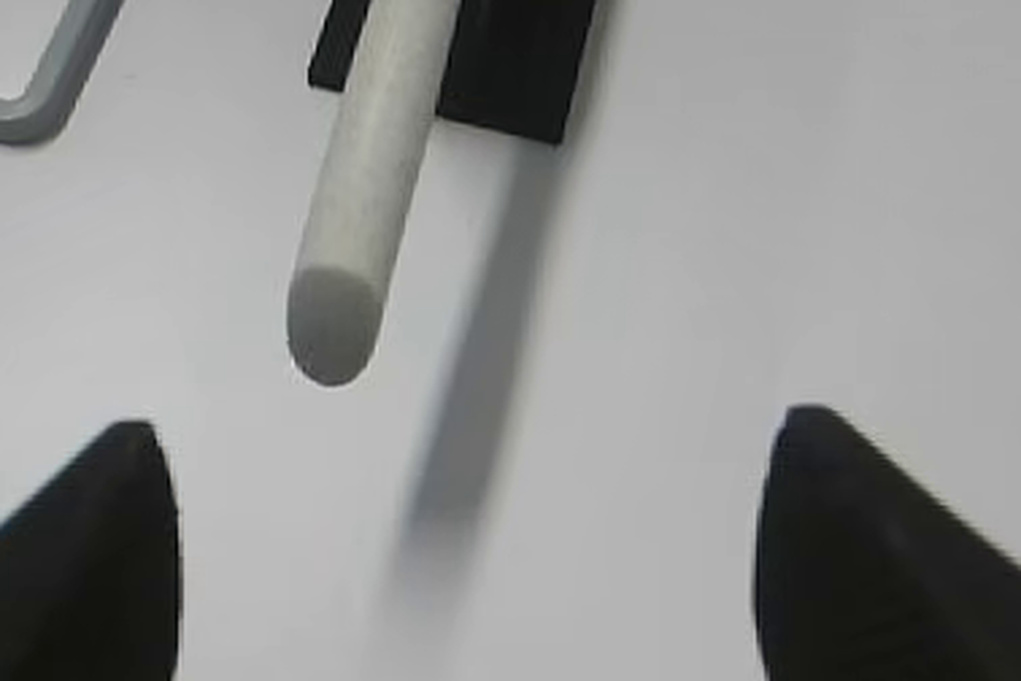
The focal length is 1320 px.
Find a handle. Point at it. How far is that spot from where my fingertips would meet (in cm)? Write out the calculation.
Where the fingertips would meet: at (478, 525), depth ≈ 12.1 cm
Handle: at (363, 195), depth ≈ 24.9 cm
Ahead = object depth − fingertip depth = 24.9 − 12.1 = 12.8 cm
Right of the fingertips ≈ -2.3 cm
Down from the fingertips ≈ -3.5 cm
Total distance = √(ahead² + right² + down²) = √(12.8² + (-2.3)² + (-3.5)²) = 13.5 cm
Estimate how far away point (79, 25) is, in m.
0.387
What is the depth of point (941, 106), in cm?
41.0
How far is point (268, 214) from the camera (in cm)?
37.3
